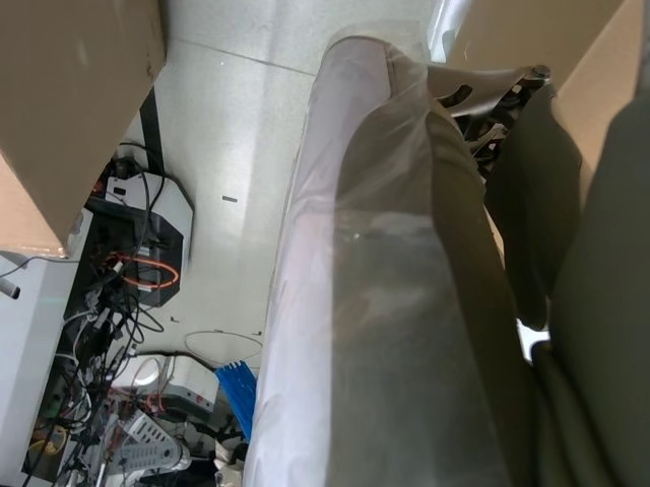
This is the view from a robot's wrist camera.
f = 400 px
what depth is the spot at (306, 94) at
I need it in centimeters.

Roughly 77.6 centimeters.

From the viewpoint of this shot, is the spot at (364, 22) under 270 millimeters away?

Nope.

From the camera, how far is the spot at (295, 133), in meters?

Roughly 0.869 meters.

